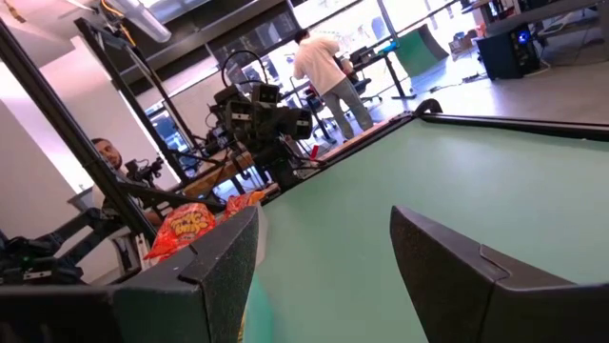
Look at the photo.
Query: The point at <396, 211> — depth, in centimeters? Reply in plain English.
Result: The z-distance from the camera to the point at <396, 211> is 10.7 centimeters.
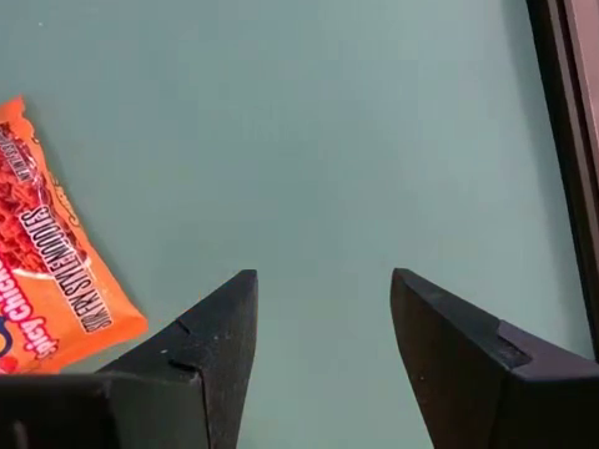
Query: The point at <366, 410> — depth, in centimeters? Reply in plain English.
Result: The z-distance from the camera to the point at <366, 410> is 27.3 centimeters.
